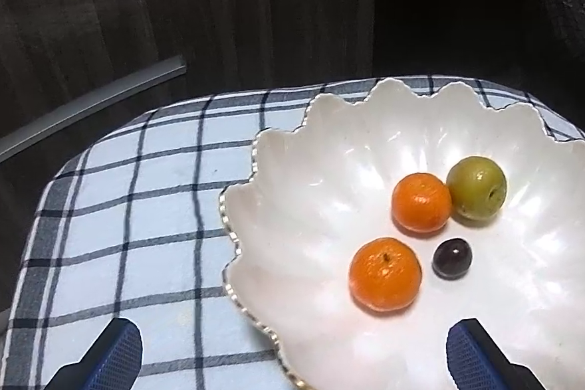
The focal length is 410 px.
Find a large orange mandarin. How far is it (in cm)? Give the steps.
Position in the image: (385, 269)
Endpoints: (385, 237), (385, 311)
Size in the image = 311 - 237 = 74 px
Real size: about 4.5 cm
Distance from the camera = focal length * real size / size in the image = 410 * 4.5 / 74 = 24.9 cm
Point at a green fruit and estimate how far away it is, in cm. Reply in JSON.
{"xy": [477, 185], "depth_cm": 27.1}
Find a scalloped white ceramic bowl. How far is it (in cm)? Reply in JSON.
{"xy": [555, 287], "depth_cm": 24.6}
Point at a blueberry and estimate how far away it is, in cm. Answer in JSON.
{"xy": [451, 260], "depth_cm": 25.4}
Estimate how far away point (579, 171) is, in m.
0.259
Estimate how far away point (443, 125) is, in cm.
32.4
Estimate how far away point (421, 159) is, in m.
0.328
